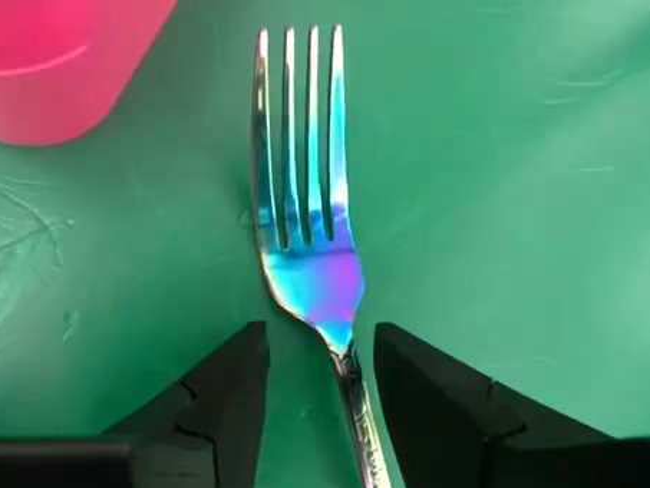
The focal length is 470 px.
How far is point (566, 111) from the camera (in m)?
0.129
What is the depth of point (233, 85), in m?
0.102
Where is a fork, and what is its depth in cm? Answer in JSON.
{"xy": [309, 259], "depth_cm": 9.6}
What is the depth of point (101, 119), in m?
0.093
